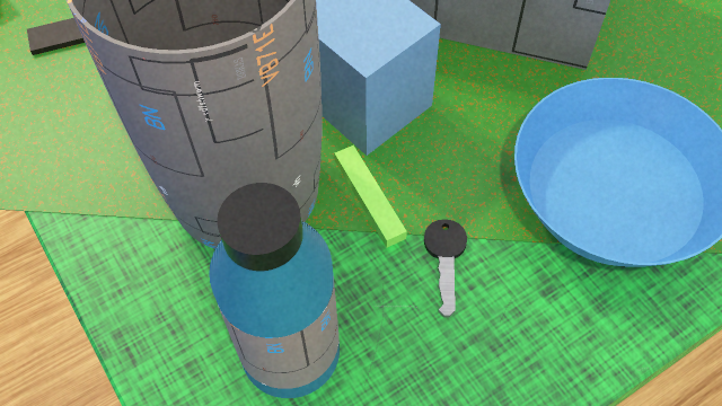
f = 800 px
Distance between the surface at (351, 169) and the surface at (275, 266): 6.4 inches
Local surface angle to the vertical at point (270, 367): 0°
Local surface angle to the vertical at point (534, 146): 28°
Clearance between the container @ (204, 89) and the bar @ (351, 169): 0.4 inches
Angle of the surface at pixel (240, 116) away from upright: 0°
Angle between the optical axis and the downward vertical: 31°
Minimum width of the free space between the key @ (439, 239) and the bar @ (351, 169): 0.4 inches
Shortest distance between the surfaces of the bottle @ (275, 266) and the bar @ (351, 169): 2.0 inches
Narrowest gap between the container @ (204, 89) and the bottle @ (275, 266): 1.1 inches
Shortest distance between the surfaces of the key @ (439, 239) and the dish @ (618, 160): 1.4 inches
